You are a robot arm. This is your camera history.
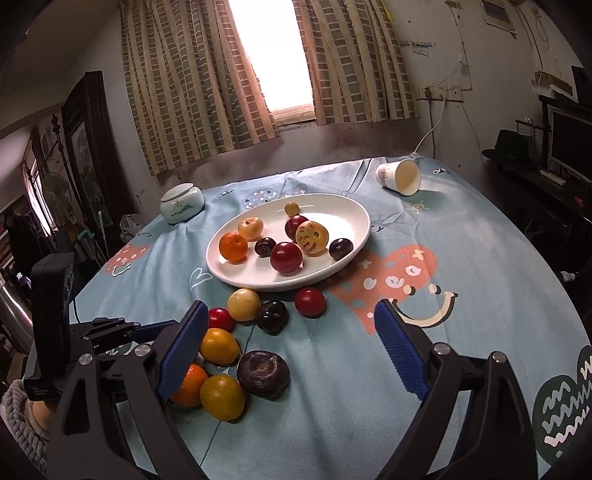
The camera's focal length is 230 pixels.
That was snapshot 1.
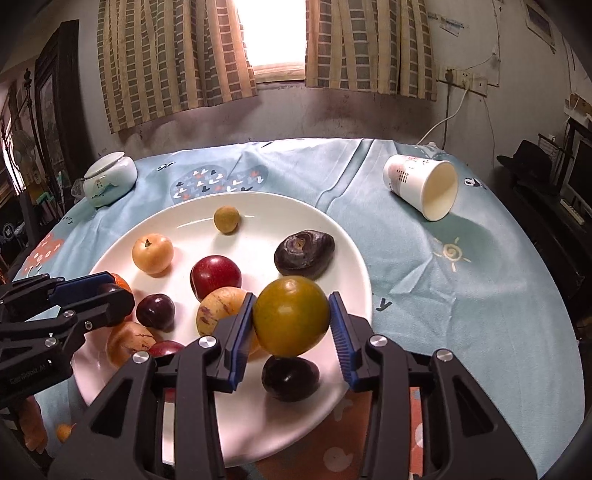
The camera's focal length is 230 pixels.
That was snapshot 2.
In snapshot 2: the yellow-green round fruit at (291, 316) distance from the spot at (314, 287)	21 mm
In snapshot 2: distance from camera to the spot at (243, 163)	365 mm
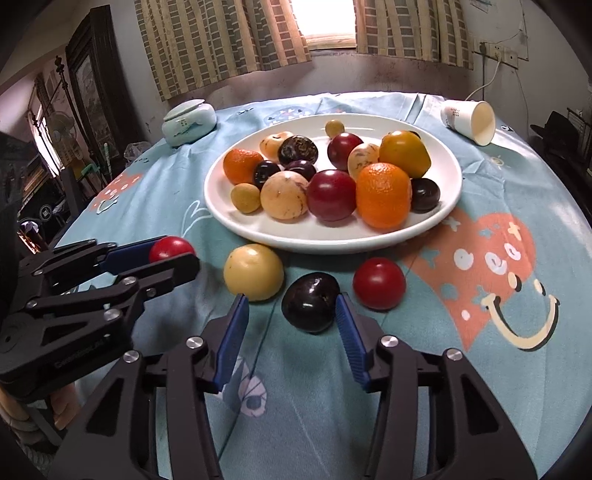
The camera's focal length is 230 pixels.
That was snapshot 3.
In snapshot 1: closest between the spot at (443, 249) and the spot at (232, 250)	the spot at (443, 249)
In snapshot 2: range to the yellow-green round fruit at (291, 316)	94 mm
